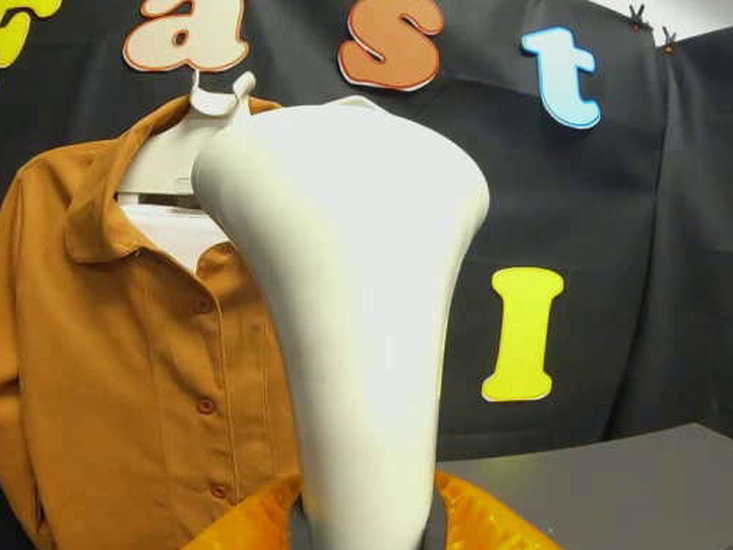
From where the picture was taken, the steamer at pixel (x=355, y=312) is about 11 centimeters away.
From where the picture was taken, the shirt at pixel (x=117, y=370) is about 36 centimeters away.
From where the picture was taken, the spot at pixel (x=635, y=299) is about 100 centimeters away.
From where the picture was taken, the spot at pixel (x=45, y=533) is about 35 centimeters away.
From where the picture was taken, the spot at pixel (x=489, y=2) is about 86 centimeters away.
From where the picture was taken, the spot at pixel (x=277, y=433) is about 38 centimeters away.
